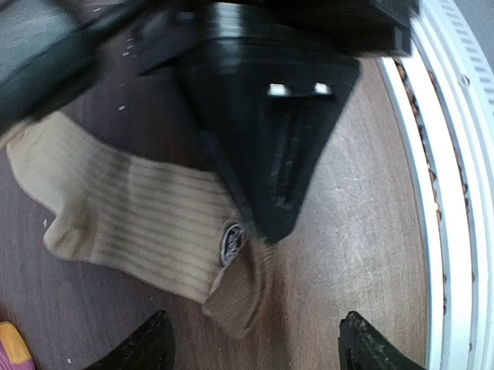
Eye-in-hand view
what sideways move puts the gripper in line with the ribbed tan fabric sock at (x=151, y=220), in cm? Roughly is fine. Write numbers in words.
=> Left seven centimetres.
Approach-axis distance from fingertips to the ribbed tan fabric sock at (x=151, y=220), please. (in cm) Roughly is fine. Write numbers in words.
=> Eight centimetres.
